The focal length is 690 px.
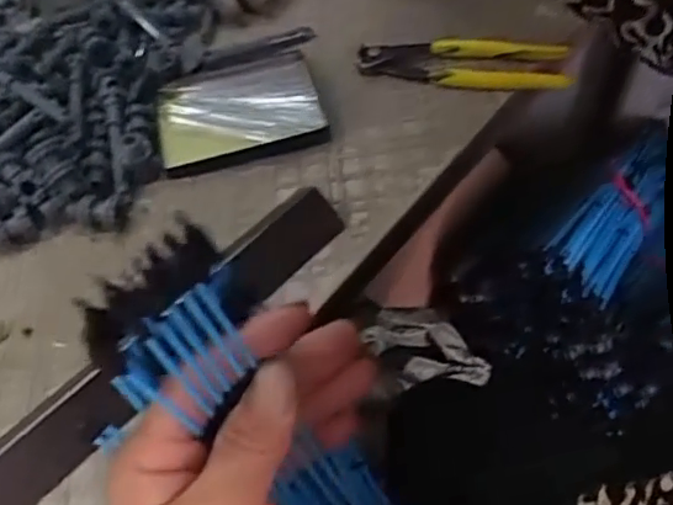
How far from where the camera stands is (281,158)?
1.683 feet

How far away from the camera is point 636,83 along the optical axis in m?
0.900

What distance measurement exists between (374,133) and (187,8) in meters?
0.209

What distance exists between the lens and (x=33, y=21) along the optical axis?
0.616 meters

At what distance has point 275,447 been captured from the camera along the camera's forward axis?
8.72 inches

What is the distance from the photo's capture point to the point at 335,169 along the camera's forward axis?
0.507 metres

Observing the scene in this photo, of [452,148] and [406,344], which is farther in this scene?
[406,344]

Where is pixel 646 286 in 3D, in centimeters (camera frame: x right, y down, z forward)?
(38.2, 4.2, 84.9)

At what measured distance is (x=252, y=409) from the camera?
0.230 meters

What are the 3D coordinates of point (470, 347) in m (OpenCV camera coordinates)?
(0.202, 0.144, 1.040)

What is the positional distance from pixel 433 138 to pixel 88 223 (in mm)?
258

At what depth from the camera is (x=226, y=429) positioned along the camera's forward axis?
0.749 ft

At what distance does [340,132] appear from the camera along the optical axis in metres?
0.521

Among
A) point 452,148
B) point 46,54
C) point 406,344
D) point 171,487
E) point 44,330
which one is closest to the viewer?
point 171,487

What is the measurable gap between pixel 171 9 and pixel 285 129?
0.530 feet

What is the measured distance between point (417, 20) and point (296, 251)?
0.292m

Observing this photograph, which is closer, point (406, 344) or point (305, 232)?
point (305, 232)

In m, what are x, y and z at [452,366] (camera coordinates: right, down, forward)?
(0.175, 0.172, 1.035)

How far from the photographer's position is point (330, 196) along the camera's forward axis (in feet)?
1.623

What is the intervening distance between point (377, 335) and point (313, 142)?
1.818 feet

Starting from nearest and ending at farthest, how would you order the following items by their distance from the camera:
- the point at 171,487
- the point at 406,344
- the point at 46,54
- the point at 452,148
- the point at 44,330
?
the point at 171,487 → the point at 44,330 → the point at 452,148 → the point at 46,54 → the point at 406,344

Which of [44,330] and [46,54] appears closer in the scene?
[44,330]

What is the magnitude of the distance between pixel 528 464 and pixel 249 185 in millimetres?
436
